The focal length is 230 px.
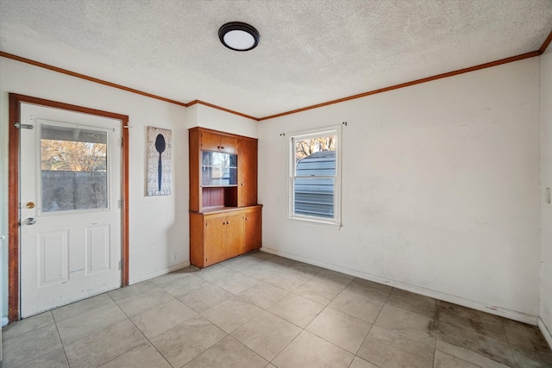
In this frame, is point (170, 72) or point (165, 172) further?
point (165, 172)

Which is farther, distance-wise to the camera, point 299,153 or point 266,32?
point 299,153

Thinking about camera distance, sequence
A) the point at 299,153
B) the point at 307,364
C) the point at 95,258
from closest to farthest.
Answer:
the point at 307,364 → the point at 95,258 → the point at 299,153

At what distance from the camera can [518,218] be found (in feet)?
7.50

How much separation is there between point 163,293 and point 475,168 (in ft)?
12.8

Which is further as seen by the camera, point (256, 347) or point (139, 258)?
point (139, 258)

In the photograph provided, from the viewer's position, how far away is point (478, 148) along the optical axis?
2.47 m

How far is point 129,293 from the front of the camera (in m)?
2.84

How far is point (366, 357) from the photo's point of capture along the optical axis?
183 cm

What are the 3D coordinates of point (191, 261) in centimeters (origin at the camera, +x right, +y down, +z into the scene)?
(-137, 127, 373)

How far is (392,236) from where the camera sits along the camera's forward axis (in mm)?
3014

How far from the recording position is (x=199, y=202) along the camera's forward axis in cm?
361

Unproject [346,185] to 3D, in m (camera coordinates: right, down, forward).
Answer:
(1.05, 0.03, 3.42)

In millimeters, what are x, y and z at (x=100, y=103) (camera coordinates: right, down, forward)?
(-2167, -990, 2824)

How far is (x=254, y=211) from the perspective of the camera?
14.4 feet

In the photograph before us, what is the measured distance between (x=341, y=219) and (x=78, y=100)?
3.71 meters

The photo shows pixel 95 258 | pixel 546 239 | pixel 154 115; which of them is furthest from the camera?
pixel 154 115

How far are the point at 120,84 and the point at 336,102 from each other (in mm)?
2979

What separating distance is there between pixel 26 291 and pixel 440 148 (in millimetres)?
4733

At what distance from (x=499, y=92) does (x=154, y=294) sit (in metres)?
4.48

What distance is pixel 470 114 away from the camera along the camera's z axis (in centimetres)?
251

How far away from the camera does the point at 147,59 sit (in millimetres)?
2330

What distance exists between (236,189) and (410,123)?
9.47ft
